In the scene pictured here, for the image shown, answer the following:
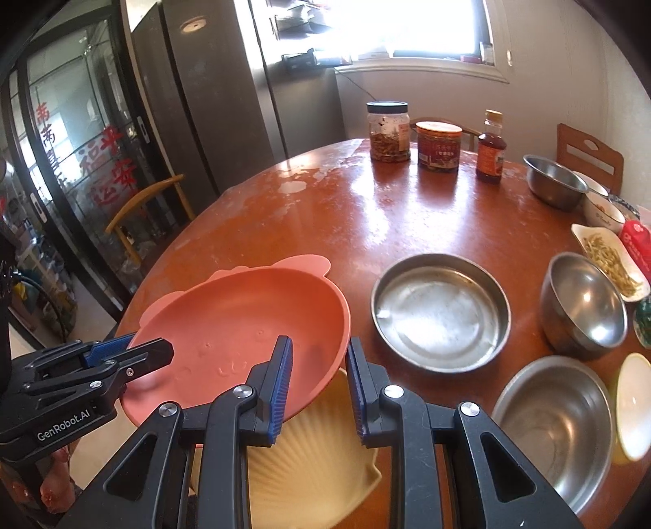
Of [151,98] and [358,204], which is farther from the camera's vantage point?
[151,98]

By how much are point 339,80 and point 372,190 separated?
1129 millimetres

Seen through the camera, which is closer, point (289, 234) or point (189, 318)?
point (189, 318)

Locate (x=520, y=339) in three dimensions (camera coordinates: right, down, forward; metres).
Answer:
(0.195, 0.061, 0.184)

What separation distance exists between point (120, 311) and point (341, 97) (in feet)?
6.407

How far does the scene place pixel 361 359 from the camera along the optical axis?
9.9 cm

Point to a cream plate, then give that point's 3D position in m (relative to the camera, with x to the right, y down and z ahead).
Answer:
[308, 459], at (-0.009, 0.132, 0.148)

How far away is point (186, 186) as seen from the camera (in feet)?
4.420

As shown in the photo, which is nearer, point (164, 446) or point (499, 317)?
point (164, 446)

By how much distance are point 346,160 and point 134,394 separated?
0.593 metres

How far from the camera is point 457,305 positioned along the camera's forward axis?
228 mm

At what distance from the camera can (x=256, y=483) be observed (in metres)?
0.137

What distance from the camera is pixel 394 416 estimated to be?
7.0 cm

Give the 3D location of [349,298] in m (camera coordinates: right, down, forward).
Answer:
(0.029, 0.021, 0.261)

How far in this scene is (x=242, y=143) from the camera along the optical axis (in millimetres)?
903

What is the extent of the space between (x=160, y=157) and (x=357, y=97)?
1293 millimetres

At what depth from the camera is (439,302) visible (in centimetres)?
23.4

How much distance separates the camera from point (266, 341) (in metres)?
0.151
